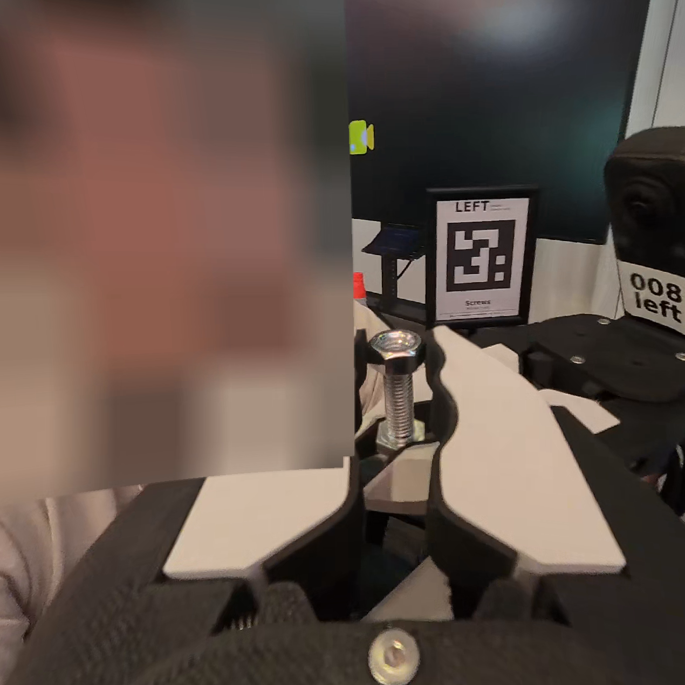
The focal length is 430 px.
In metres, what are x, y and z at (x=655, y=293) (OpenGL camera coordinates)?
(0.134, 0.020, -0.165)

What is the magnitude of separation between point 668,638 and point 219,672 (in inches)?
2.17

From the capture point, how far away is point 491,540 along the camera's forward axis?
6.4cm

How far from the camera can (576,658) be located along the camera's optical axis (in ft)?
0.149

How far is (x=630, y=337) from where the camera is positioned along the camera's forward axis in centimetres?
17.6

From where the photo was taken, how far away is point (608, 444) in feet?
0.423

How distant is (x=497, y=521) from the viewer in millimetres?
66

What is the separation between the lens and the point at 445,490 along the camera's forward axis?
7.3 centimetres

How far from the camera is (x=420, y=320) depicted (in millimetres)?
2086

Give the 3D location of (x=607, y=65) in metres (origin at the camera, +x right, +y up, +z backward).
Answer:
(0.753, 0.769, -1.137)

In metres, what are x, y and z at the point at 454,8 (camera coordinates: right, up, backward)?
(0.398, 1.110, -1.447)

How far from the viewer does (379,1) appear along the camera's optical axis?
1.669 m

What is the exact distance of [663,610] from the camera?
0.052 metres

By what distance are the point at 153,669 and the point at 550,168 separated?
1.569 meters
